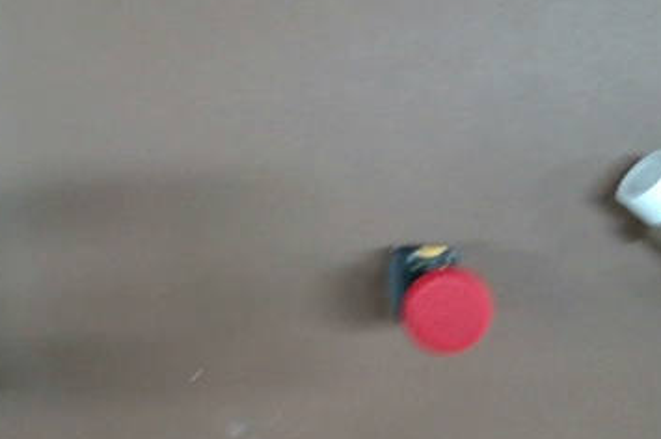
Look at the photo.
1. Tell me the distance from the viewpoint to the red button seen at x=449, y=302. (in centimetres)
31.7 centimetres
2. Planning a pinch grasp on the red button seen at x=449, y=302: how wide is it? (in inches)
1.6 inches
